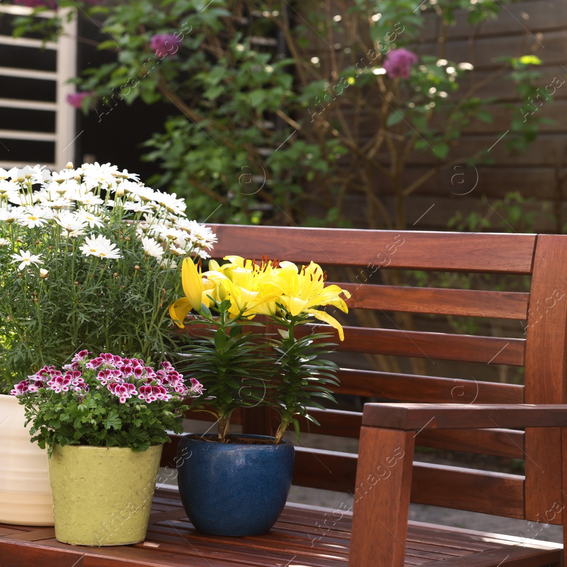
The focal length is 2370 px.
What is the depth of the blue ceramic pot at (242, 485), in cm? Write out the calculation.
Endpoints: (178, 483), (291, 483)
Physical size ≈ 15.9 cm
Apparent size = 291 - 178 = 113 px
Distance = focal length × physical size / apparent size = 2370 × 15.9 / 113 = 333.5 cm
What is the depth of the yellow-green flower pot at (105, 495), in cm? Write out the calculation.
Endpoints: (48, 463), (160, 463)
Physical size ≈ 15.3 cm
Apparent size = 160 - 48 = 112 px
Distance = focal length × physical size / apparent size = 2370 × 15.3 / 112 = 323.8 cm
